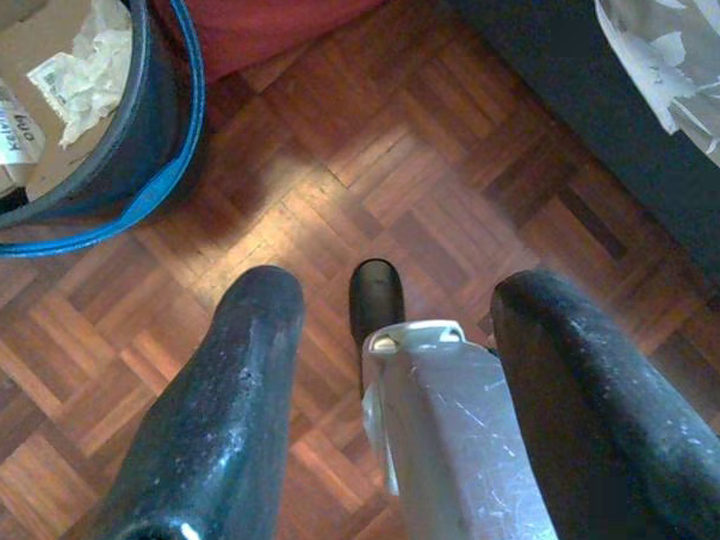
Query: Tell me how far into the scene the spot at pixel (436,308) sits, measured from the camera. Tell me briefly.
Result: It's 656 millimetres away.
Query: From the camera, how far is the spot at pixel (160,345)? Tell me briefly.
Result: Looks like 652 millimetres.
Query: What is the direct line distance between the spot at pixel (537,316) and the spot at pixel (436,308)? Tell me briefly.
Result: About 580 millimetres apart.
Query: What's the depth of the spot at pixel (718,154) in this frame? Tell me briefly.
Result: It's 442 millimetres away.
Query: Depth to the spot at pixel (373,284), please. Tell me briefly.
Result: Close to 622 millimetres.
